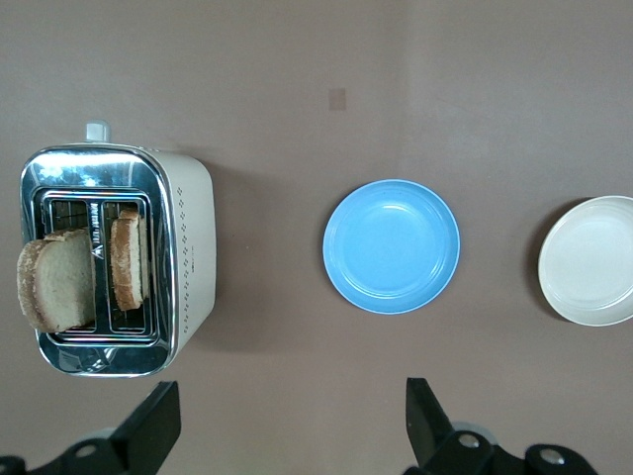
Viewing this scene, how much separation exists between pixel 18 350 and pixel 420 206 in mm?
657

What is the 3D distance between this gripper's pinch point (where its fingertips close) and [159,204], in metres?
0.28

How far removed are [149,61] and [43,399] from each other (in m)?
0.55

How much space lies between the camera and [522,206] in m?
0.57

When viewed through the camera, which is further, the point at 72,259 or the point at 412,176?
the point at 412,176

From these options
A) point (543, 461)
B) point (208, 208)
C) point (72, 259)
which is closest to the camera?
point (543, 461)

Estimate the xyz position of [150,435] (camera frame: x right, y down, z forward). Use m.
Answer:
(-0.055, 0.063, 0.124)

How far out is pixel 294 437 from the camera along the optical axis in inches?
24.73

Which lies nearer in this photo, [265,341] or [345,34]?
[345,34]

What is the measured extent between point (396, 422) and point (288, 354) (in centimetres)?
21.2

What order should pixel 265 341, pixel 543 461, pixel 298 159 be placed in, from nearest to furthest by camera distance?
1. pixel 543 461
2. pixel 298 159
3. pixel 265 341

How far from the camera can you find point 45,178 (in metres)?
0.37

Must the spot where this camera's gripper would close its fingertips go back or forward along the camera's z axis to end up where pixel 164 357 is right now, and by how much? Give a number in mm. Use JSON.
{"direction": "forward", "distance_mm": 247}

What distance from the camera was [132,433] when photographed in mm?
114

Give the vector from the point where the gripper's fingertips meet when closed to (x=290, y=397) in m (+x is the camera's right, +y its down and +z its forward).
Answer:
(-0.037, 0.188, 0.451)

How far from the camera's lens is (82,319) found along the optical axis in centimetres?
40.5

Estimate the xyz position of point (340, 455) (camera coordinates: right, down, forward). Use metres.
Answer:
(0.035, 0.357, 0.635)

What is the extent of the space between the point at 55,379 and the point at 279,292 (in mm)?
385

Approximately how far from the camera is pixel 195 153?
550 millimetres

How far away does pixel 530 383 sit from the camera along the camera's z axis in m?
0.62

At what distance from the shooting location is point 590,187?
56.6 cm

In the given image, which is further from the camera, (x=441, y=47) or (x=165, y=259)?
(x=441, y=47)

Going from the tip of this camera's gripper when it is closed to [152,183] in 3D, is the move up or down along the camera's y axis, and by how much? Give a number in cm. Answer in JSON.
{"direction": "up", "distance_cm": 12.0}

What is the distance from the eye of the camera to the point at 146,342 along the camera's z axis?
0.41 meters

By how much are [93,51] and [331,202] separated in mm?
391

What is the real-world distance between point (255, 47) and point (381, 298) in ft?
1.32

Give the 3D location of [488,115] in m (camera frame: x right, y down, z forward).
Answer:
(0.242, -0.182, 0.548)
